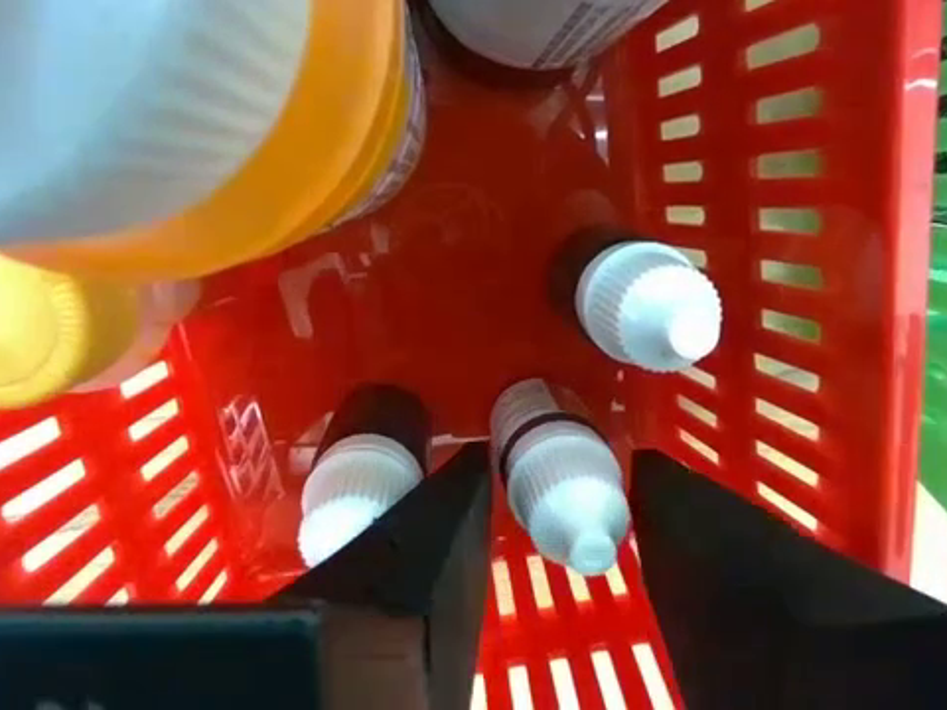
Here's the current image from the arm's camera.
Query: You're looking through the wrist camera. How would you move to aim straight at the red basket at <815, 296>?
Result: 3.0 cm right and 3.5 cm up.
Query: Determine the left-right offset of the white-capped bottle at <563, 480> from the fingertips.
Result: 0.2 cm left.
